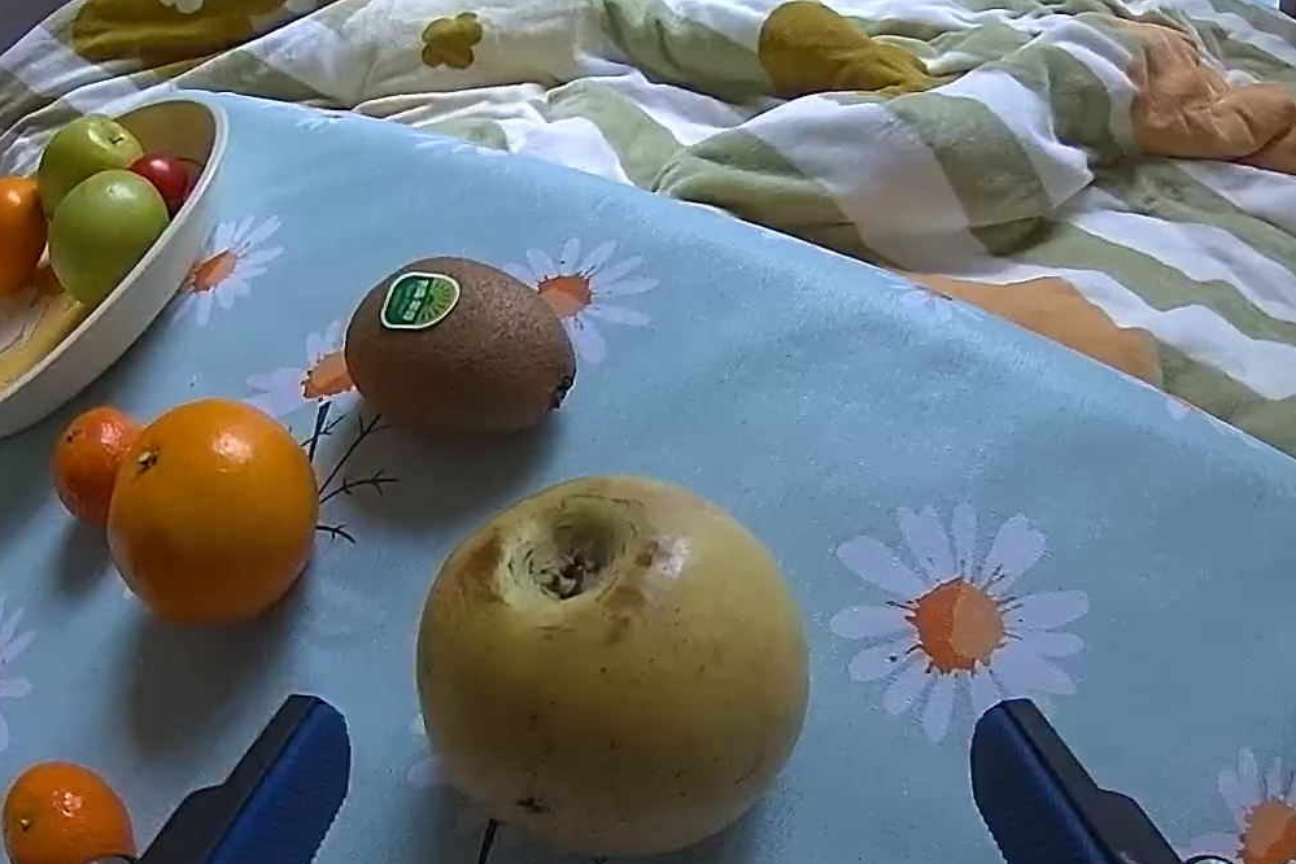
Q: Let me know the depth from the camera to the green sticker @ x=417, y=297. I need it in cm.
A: 19.4 cm
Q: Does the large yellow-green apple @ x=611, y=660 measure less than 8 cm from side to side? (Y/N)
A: Y
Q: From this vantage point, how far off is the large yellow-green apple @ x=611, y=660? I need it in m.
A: 0.115 m
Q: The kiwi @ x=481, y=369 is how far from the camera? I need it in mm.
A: 191 mm
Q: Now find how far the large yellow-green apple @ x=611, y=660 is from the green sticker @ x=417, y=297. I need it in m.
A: 0.121 m
